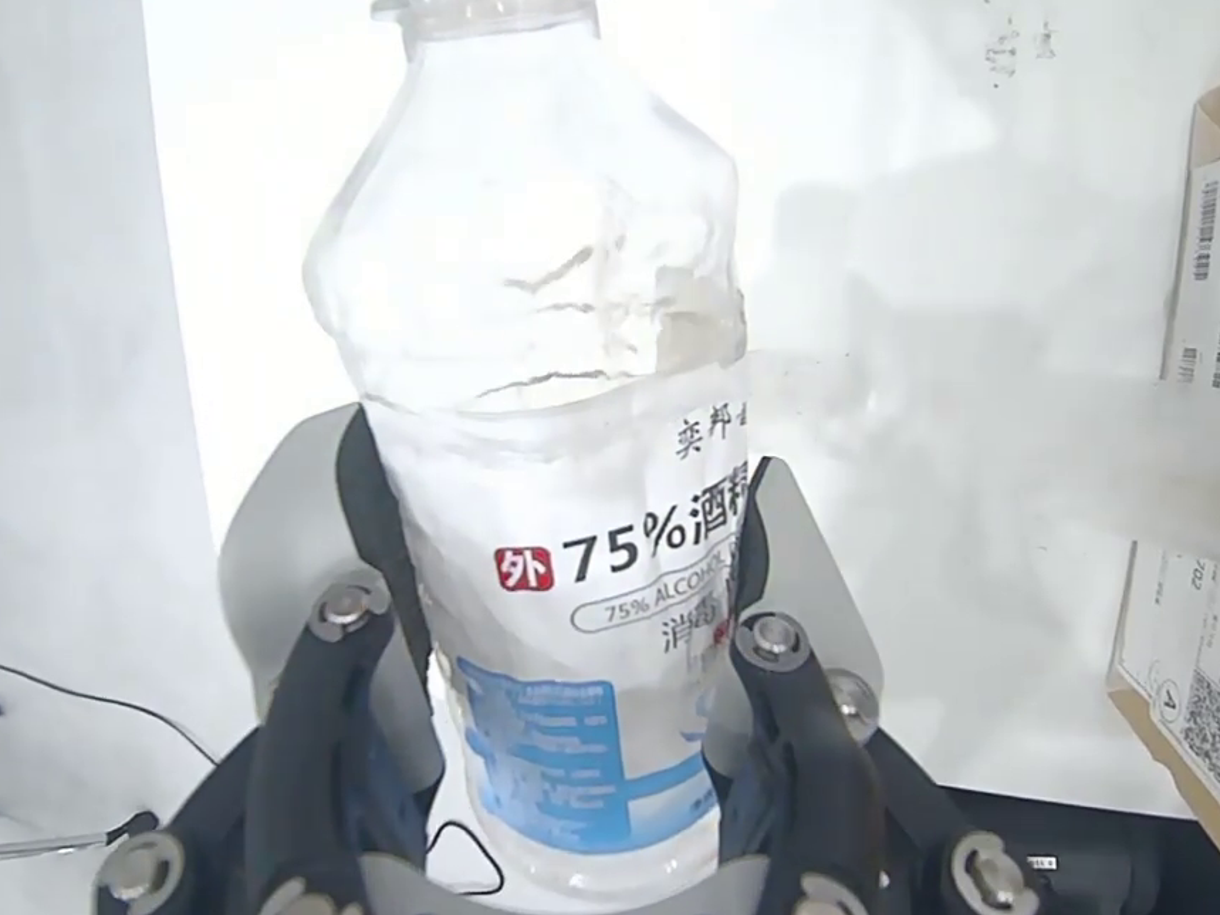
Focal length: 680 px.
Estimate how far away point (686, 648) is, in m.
0.109
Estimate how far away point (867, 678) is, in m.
0.090
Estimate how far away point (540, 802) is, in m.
0.121
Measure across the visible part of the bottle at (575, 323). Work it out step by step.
Physical span ≈ 5.8 cm
Endpoints: (333, 338), (743, 314)
Span in pixels = √((743 − 333)² + (338 − 314)²) = 411 px
